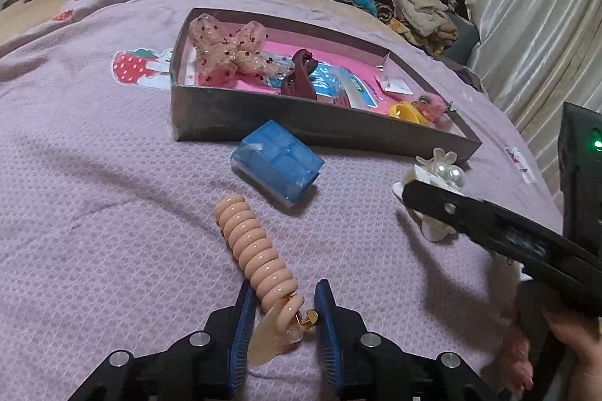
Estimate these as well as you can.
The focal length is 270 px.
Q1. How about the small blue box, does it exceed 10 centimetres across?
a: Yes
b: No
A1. b

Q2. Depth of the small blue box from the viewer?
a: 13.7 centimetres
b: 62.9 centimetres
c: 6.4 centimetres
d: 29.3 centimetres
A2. a

